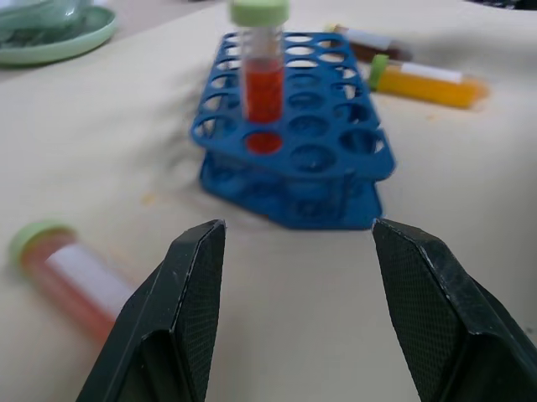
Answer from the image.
1. Going sideways from the left border of the picture to the yellow tube, would the path cross the green cap at pixel [248, 12]'s horizontal position?
yes
2. If we cropped this photo down to only its right half, would the yellow tube still be in it?
yes
3. With a depth crop keeping only points closer than some threshold, which of the green cap at pixel [248, 12] or the yellow tube could be kept while the other is removed?
the green cap
4. Moving straight from the camera at a steady speed, which of the green cap at pixel [248, 12] or the yellow tube would be reached sooner?
the green cap
